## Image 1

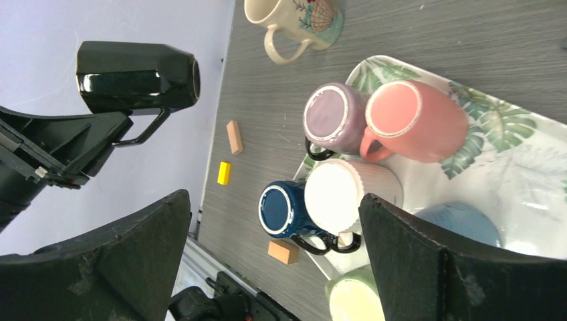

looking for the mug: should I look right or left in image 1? right
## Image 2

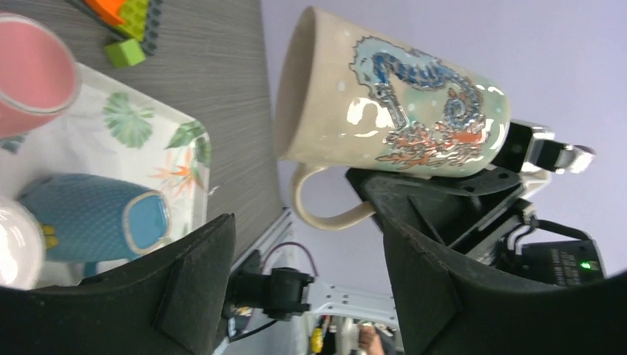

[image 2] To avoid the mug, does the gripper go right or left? right
